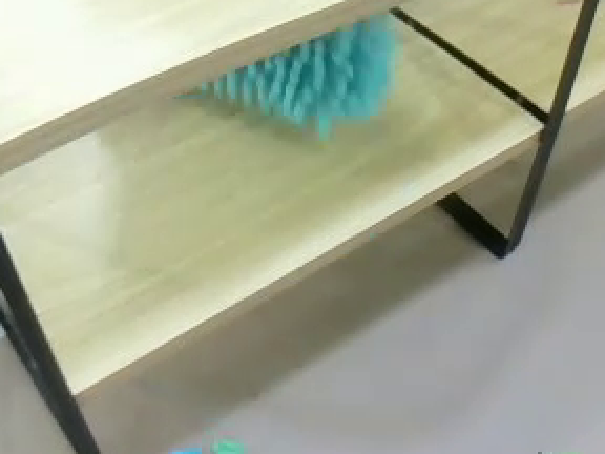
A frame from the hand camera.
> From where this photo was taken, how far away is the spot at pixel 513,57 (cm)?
62 centimeters.
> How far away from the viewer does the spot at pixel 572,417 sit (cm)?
57 centimeters.
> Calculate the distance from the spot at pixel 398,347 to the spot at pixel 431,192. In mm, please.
160 millimeters.
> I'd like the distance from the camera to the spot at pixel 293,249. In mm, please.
476 millimeters.
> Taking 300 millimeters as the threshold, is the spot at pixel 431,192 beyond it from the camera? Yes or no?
Yes.
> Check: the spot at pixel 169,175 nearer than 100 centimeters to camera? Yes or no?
Yes.
